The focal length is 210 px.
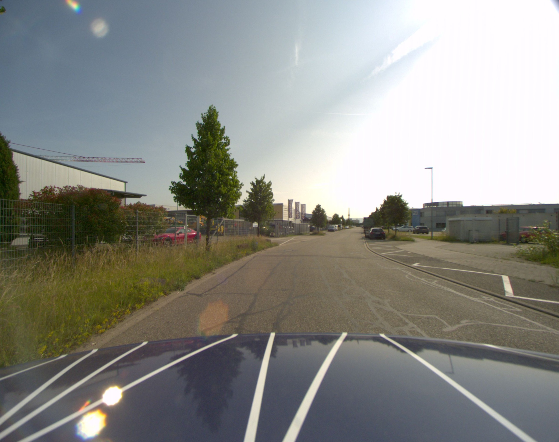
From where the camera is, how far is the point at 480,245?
59.2ft

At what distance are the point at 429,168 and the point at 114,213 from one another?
93.8 feet

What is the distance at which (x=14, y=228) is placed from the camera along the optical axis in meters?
11.0

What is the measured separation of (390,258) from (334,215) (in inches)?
2410

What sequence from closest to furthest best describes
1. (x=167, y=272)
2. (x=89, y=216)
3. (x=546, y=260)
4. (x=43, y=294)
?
(x=43, y=294) < (x=167, y=272) < (x=89, y=216) < (x=546, y=260)

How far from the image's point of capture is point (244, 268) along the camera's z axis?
27.5ft

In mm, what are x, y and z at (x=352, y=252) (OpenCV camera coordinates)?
(4776, 2077, 14211)

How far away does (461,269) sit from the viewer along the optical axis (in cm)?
826

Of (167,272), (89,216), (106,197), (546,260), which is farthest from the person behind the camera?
(546,260)

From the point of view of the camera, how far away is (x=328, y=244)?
19.5 metres

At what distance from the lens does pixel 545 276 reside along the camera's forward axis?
702cm

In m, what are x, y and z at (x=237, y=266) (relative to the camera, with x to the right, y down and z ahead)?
(-1.78, 1.92, 8.80)

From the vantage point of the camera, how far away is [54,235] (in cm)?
698

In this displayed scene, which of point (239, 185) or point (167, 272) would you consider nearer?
point (167, 272)

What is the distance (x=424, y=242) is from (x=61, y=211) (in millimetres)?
26472

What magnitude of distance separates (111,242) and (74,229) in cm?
157

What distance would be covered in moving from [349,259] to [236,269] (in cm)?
598

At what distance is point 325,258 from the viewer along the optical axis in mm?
11201

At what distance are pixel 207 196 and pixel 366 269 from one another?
6.84 meters

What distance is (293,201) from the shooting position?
1363 inches

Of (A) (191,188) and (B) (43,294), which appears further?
(A) (191,188)

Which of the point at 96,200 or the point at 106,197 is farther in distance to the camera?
the point at 106,197

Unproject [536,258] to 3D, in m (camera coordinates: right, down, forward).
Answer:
(10.64, 1.58, 9.11)
